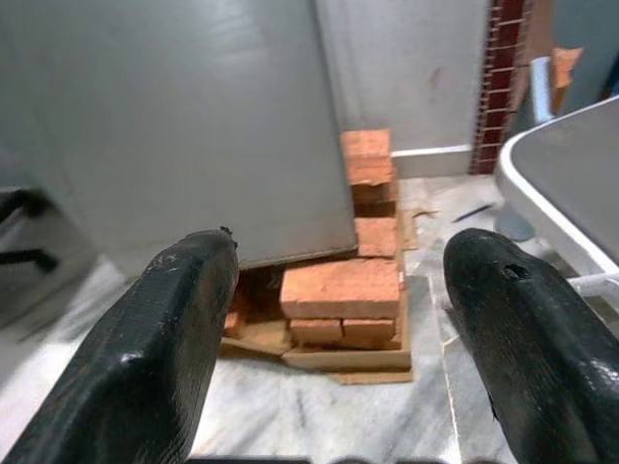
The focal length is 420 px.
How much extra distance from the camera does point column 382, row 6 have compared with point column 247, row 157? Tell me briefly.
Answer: 0.264 m.
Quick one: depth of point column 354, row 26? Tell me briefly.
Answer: 0.849 m or so.
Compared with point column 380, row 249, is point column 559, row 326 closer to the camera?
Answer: Yes.
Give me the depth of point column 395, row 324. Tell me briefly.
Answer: Estimated at 0.724 m.
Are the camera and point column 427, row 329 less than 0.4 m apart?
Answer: No.
